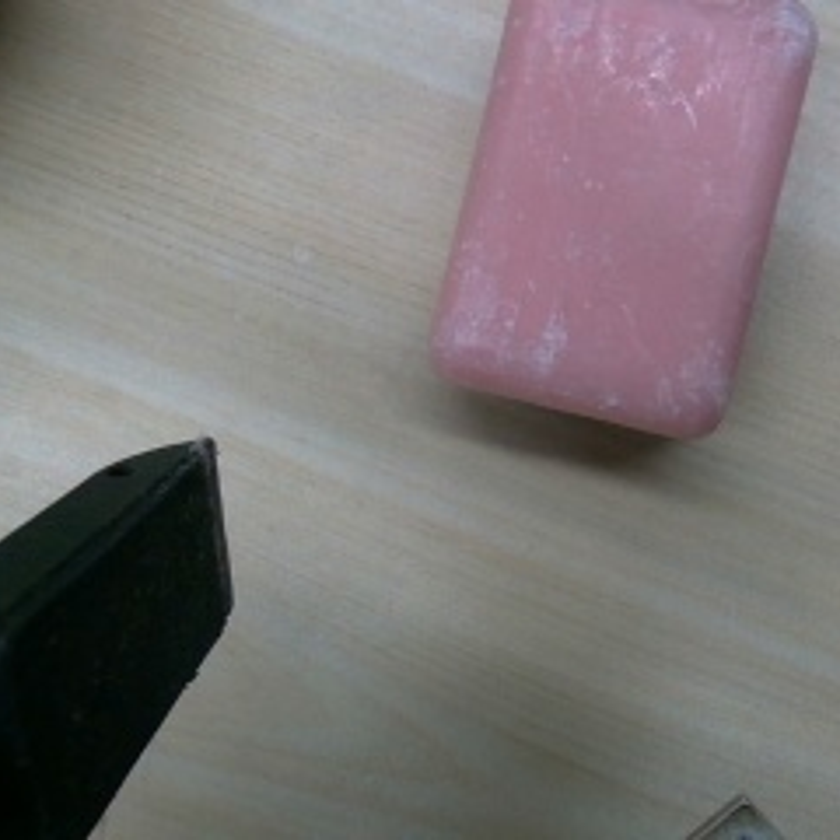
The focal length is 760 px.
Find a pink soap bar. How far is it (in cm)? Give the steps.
Pixel: (649, 89)
Edge pixels: (478, 158), (767, 227)
Size in pixels = sqrt((767 - 478)^2 + (227 - 158)^2) = 297 px
Actual size: about 4.9 cm
Distance from the camera = focal length * actual size / size in pixels = 760 * 4.9 / 297 = 12.5 cm
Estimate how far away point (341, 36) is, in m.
0.15
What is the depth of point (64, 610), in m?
0.06
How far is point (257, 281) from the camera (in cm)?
15.6
